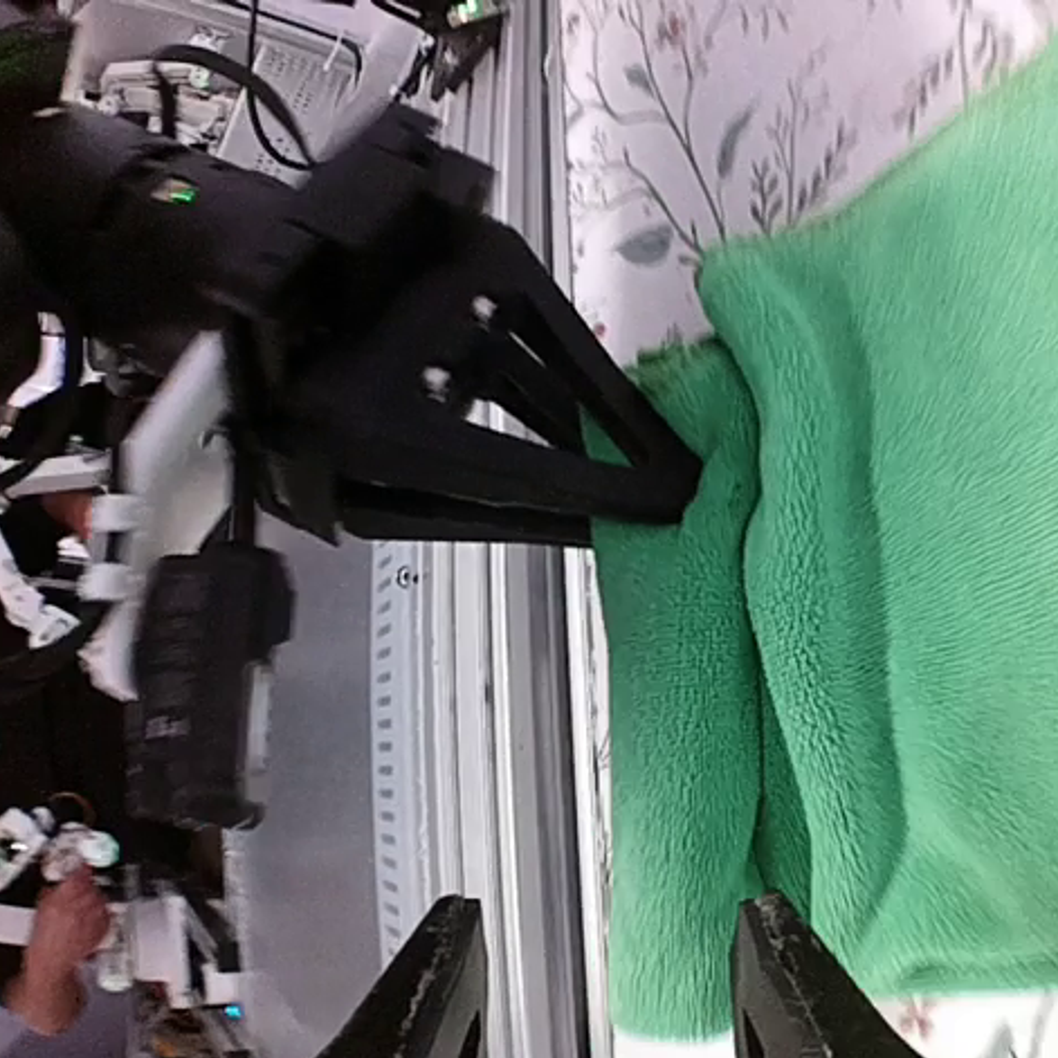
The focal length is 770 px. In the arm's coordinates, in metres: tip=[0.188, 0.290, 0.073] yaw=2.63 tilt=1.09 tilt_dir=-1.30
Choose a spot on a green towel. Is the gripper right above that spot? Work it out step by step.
Green towel: at (962, 652)
Where the gripper would land: (871, 854)
Error right in the image ≈ 0.020 m
Error up in the image ≈ 0.035 m
Image right, in the arm's axes = (cos(yaw), sin(yaw)) = (cos(2.63), sin(2.63)) = (-0.872, 0.490)
Image up, in the arm's axes = (-sin(yaw), cos(yaw)) = (-0.490, -0.872)
Move = error right · image right + error up · image up = 0.020 · (-0.872, 0.490) + 0.035 · (-0.490, -0.872) = (-0.035, -0.021) m
New position = tip + move = (0.188, 0.290) + (-0.035, -0.021) = (0.153, 0.269) m
Length of the move = √((-0.035)² + (-0.021)²) = 0.041 m
Lined up (within 0.02 m)? 0.041 ≥ 0.02, so no
